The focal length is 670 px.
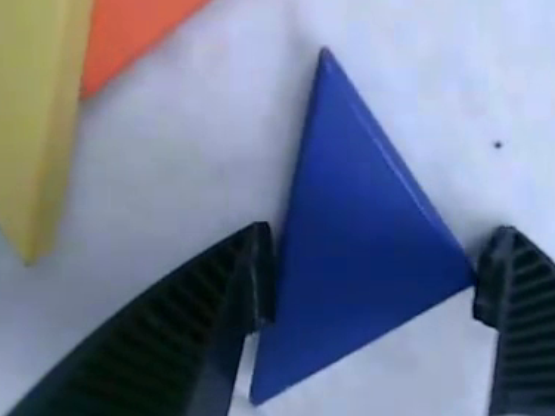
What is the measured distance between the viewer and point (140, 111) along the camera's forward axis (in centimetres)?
10.7

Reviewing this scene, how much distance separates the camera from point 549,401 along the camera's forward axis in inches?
3.38

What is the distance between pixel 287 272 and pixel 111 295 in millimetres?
33

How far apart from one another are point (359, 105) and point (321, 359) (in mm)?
48

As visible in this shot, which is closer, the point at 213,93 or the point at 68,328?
the point at 213,93

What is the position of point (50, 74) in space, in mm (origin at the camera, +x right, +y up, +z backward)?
(-33, 19, -97)

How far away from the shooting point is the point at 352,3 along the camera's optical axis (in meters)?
0.10

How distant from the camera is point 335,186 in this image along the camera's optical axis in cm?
10.7

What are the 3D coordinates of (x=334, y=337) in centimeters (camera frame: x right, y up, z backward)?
(1.0, -2.3, -12.0)

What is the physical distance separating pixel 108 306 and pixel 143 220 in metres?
0.02

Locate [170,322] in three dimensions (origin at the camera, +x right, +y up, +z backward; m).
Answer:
(-0.016, -0.017, -0.102)

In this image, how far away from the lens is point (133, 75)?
10.5 centimetres

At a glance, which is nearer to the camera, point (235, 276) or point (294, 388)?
point (235, 276)

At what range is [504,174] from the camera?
106 mm

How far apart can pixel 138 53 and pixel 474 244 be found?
0.06 meters

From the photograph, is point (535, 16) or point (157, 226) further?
point (157, 226)

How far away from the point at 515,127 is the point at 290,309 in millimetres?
49

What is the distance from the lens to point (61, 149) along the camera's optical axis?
105mm

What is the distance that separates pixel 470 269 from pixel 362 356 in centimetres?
2.9

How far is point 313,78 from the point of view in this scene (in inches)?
3.97

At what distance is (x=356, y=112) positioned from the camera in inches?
3.98
